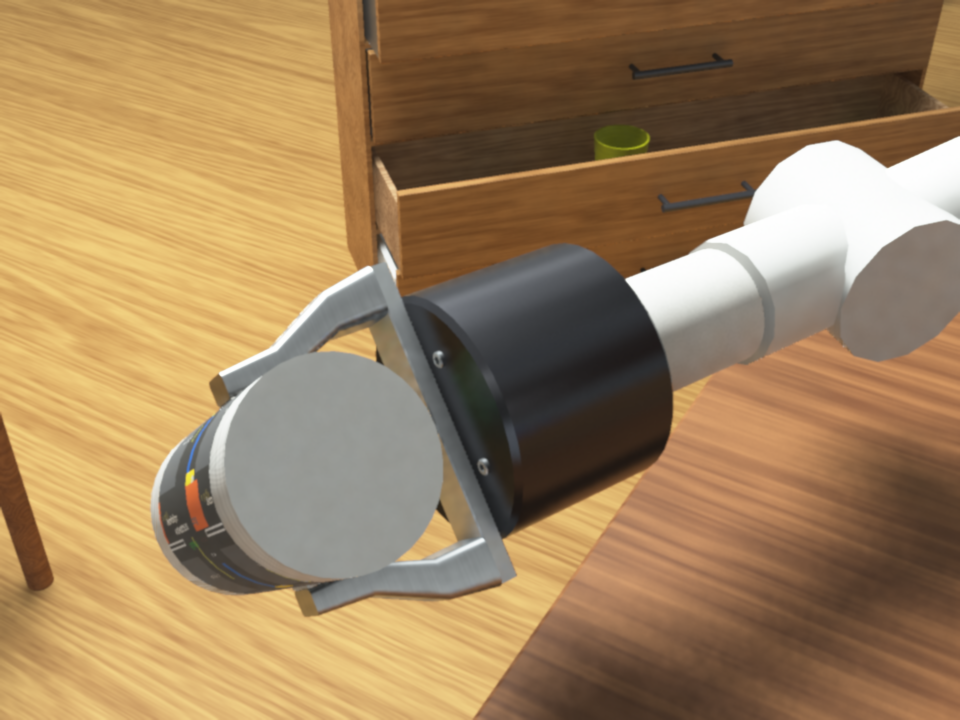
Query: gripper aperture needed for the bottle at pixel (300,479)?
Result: 50 millimetres
